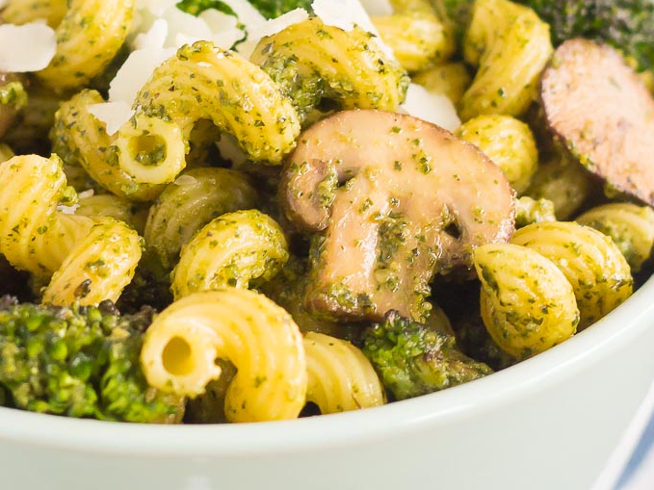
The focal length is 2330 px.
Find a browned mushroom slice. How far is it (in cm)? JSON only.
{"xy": [391, 210], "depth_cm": 34.0}
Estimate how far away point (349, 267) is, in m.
0.333
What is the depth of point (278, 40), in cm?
35.3
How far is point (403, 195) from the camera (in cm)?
34.2
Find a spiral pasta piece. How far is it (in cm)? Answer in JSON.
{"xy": [210, 102], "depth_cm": 33.8}
